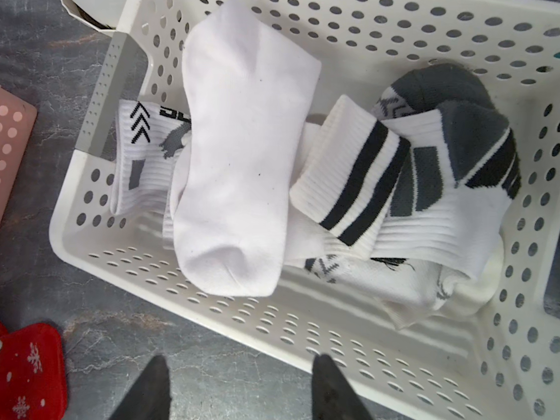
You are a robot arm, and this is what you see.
What about the white basket at (377,376), within 20 centimeters of the jaw tips? Yes or no?
yes
How far above or below the gripper's pointing line is the plain white sock at (237,155) in the wrist camera image (cm)? Number only. Use signs: + is down.
-1.2
What is the projected distance from the fingertips to the plain white sock at (237,155) along the approach direction (cm)? Number only.
13.1
